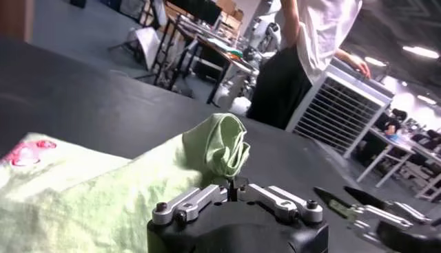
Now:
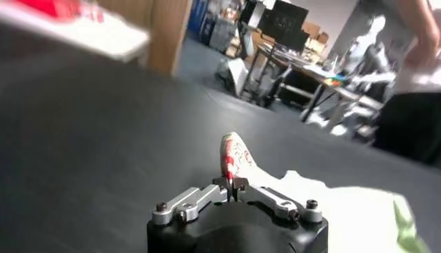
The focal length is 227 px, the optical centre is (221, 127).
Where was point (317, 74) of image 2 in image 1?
[219, 47]
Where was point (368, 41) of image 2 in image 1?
[268, 20]
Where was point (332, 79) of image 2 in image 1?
[231, 53]
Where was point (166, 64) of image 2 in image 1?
[17, 20]
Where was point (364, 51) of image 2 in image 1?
[265, 28]
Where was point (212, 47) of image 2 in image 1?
[124, 13]
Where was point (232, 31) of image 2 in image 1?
out of view
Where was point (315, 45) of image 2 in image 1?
[232, 21]
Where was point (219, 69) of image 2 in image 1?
[128, 38]
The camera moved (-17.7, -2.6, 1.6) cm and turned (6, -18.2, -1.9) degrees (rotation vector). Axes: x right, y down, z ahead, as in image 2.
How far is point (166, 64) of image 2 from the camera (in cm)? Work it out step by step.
In image 1: (17, 20)
Lens distortion: small
With the camera's turn undone = (17, 20) rotated by (-6, 18.2, 1.9) degrees = (128, 60)
Parallax in x = 128 - 166 = -38 px
Pixels from centre = 128 - 221 = -93 px
Depth = (focal length * move right - pixels from centre * move ahead) / parallax = (227 * (-17.7) - (-93) * 1.6) / (-38) = (-4017.9 - (-148.8)) / (-38) = -3869.1 / (-38) = 101.8 cm
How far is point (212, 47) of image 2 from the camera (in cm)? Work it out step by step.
In image 1: (124, 13)
Lens distortion: small
With the camera's turn undone = (124, 13) rotated by (-6, 18.2, 1.9) degrees = (207, 47)
Parallax in x = 207 - 212 = -5 px, too small to triangulate
Depth by eye ≈ 610.2 cm
